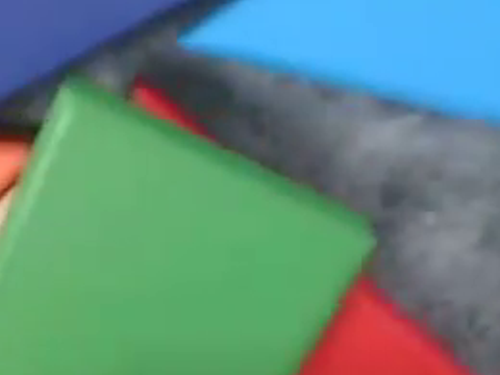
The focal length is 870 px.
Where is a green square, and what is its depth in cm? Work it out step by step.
Location: (166, 277)
Edges: (7, 223), (300, 364)
Span in pixels = √((300 - 7)² + (364 - 223)²) = 325 px
Actual span ≈ 3.4 cm
Depth = focal length · actual span / span in pixels = 870 · 3.4 / 325 = 9.1 cm
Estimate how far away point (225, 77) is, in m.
0.10
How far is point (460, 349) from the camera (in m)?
0.12
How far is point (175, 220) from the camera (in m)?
0.09
